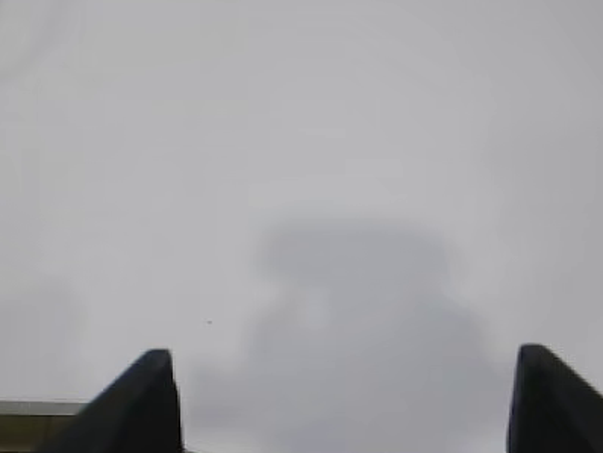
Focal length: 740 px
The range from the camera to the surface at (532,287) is 389 millimetres.
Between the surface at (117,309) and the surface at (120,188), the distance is 77 millimetres.
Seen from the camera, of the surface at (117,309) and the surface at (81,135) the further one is the surface at (81,135).
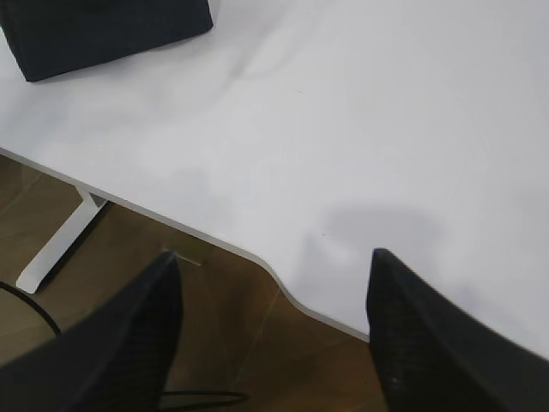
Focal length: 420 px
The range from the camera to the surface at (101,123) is 450 millimetres.
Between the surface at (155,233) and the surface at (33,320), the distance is 345 millimetres.
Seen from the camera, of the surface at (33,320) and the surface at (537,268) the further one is the surface at (33,320).
